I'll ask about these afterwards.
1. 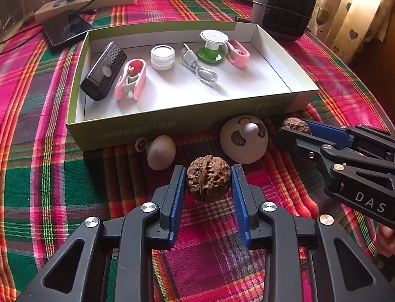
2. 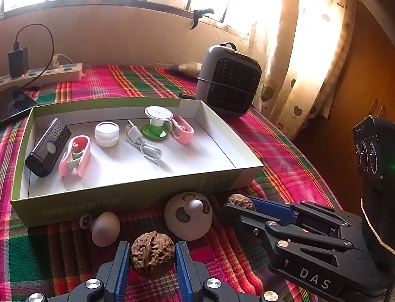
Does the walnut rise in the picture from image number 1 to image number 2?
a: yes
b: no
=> b
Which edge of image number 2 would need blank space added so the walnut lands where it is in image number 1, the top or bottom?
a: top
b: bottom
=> b
